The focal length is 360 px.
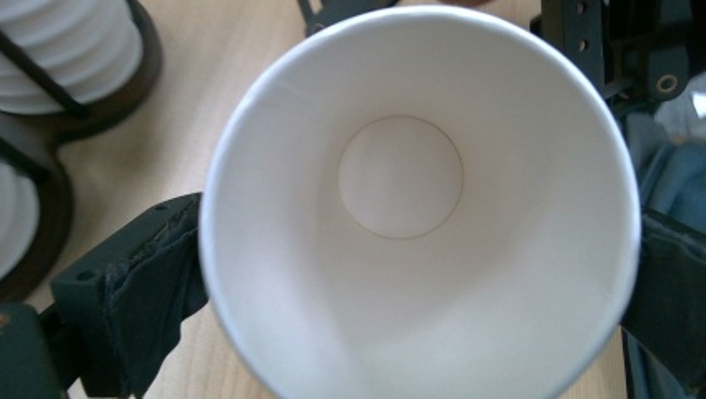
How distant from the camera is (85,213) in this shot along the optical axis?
181mm

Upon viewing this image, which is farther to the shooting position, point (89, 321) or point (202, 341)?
point (202, 341)

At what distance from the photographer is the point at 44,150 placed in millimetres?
176

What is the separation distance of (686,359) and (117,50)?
0.233m

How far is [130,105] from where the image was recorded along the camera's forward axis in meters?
0.196

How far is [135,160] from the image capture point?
19.4 cm

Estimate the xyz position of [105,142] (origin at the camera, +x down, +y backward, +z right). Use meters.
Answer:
(-0.031, -0.194, -0.134)

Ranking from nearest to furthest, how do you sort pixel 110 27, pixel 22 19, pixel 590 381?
pixel 22 19, pixel 110 27, pixel 590 381

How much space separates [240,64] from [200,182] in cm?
8.2

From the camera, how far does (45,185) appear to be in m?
0.171

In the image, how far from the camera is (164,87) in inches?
8.29

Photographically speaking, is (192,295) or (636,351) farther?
(636,351)

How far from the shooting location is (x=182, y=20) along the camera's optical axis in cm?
22.8

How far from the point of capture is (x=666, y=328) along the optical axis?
0.054m

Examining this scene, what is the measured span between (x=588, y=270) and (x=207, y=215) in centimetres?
6.4

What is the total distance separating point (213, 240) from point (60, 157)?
183 mm

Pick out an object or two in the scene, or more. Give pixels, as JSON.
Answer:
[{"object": "paper cup", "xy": [417, 200]}]

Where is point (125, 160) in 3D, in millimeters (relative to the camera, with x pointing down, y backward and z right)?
(-21, -193, -122)
